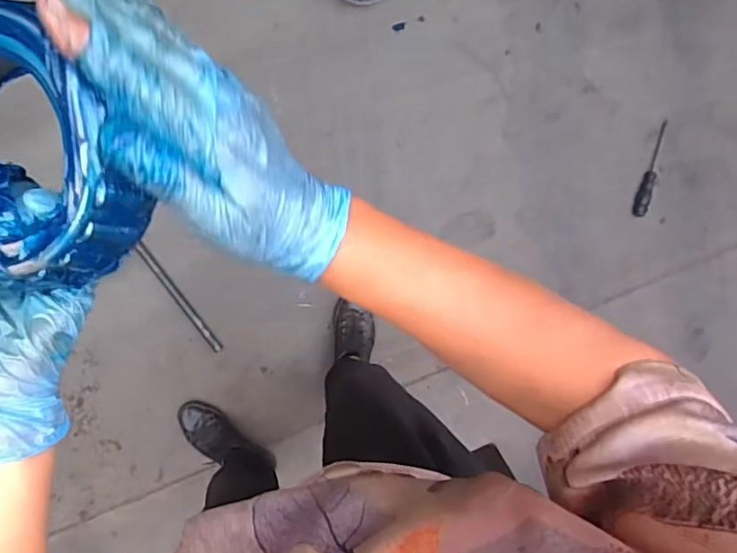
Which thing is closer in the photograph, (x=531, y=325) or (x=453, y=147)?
(x=531, y=325)

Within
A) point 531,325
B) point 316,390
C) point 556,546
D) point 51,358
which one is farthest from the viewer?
point 316,390

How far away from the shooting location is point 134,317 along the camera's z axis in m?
1.288

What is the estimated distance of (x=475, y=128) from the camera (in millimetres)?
1412

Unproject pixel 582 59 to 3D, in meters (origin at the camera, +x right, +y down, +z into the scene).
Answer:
(0.521, -0.531, 1.500)

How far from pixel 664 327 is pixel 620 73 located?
628 mm

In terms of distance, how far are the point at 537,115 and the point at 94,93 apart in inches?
54.46

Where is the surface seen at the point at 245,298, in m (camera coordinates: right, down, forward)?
(-0.283, 0.049, 1.313)

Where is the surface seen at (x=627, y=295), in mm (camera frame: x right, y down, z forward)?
(620, 47, 1460)

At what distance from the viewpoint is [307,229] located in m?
0.311

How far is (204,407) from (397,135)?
2.543ft

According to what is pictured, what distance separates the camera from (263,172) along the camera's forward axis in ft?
0.927

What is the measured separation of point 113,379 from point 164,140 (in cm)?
119.2

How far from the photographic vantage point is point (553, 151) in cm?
148.1

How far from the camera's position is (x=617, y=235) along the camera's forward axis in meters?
1.475

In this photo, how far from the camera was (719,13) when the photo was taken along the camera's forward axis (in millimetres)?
1505

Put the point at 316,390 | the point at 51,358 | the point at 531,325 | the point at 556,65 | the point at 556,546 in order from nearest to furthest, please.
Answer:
1. the point at 556,546
2. the point at 51,358
3. the point at 531,325
4. the point at 316,390
5. the point at 556,65

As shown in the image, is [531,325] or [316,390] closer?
[531,325]

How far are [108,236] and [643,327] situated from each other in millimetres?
1422

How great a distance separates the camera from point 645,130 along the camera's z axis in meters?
1.514

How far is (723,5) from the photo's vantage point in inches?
59.46

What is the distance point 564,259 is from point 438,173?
37.6cm

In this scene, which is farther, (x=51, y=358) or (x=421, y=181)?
(x=421, y=181)
